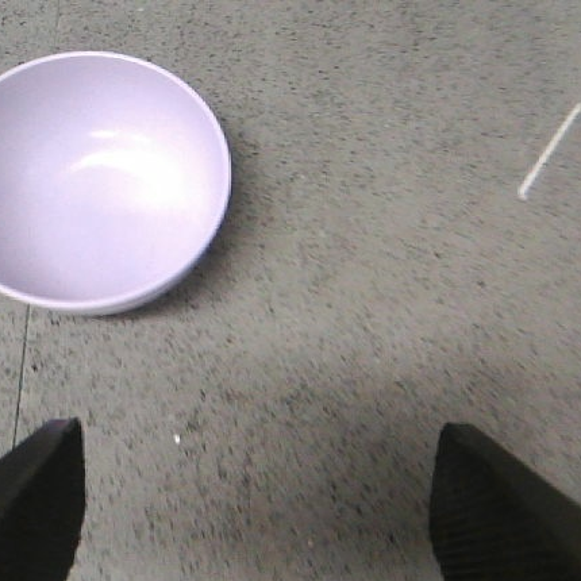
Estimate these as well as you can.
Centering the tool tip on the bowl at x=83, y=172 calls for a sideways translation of 93 mm to the left.
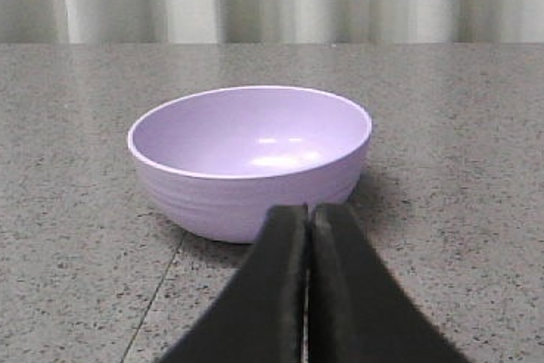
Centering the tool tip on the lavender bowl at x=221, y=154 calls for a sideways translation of 52 mm to the left.
